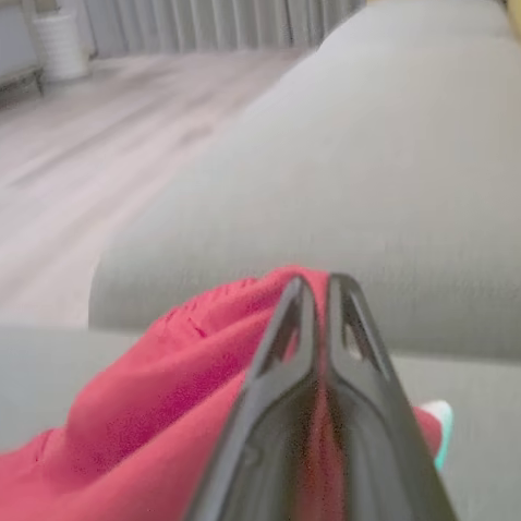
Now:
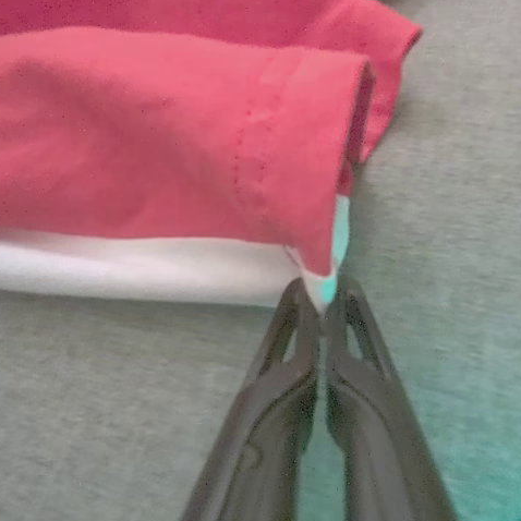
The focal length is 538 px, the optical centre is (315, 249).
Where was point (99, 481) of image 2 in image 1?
out of view
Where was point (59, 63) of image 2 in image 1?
out of view
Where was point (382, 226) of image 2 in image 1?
out of view
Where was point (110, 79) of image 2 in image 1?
out of view
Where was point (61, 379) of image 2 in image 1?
out of view
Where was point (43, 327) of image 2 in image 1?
out of view
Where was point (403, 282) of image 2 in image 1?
out of view
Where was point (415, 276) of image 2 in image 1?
out of view
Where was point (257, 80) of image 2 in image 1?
out of view
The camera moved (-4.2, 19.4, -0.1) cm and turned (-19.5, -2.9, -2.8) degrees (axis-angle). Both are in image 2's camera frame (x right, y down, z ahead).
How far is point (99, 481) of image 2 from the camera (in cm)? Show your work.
Same point in image 1: out of view, so can't triangulate
Depth by eye ~ 9.9 cm
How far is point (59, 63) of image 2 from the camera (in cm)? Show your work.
Same point in image 1: out of view, so can't triangulate
Depth by eye ~ 11.7 cm
